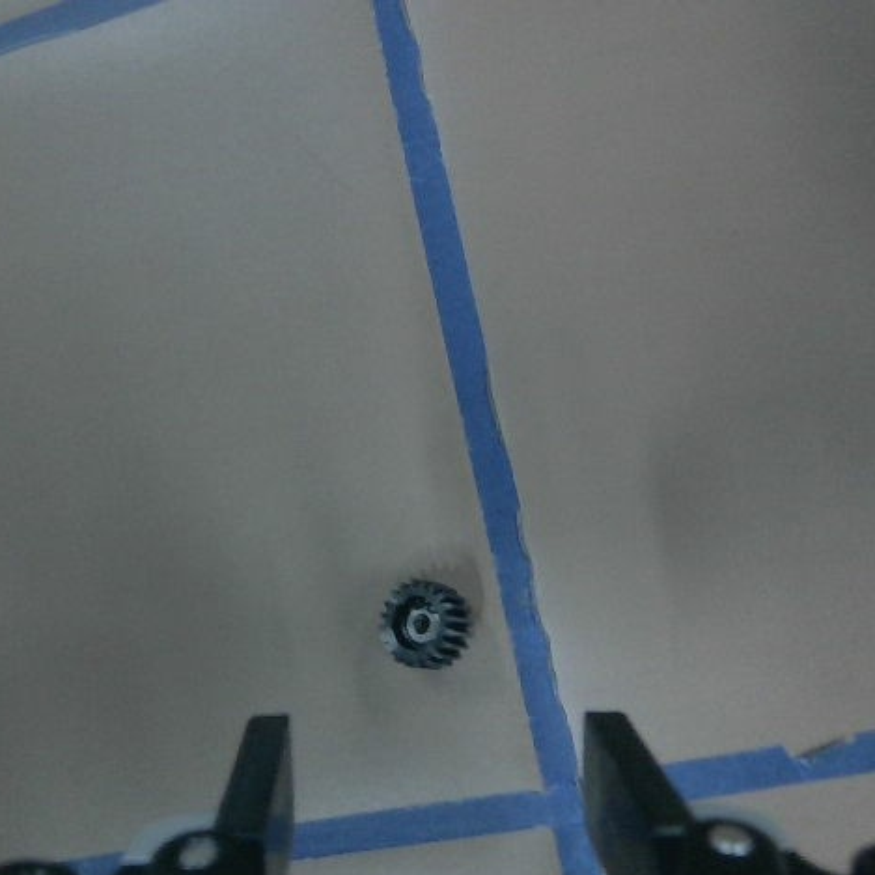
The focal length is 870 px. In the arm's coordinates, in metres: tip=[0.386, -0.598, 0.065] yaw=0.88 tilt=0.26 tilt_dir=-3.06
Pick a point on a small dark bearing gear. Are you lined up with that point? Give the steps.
Small dark bearing gear: at (428, 616)
Spot straight below the gripper: (466, 687)
Error right in the image ≈ -0.009 m
Error up in the image ≈ 0.019 m
Image right, in the arm's axes = (cos(yaw), sin(yaw)) = (cos(0.88), sin(0.88)) = (0.637, 0.771)
Image up, in the arm's axes = (-sin(yaw), cos(yaw)) = (-0.771, 0.637)
Move = error right × image right + error up × image up = -0.009 × (0.637, 0.771) + 0.019 × (-0.771, 0.637) = (-0.020, 0.005) m
New position = tip + move = (0.386, -0.598) + (-0.020, 0.005) = (0.366, -0.593) m
Distance to move = √((-0.020)² + 0.005²) = 0.021 m
Lined up (within 0.02 m)? 0.021 ≥ 0.02, so no
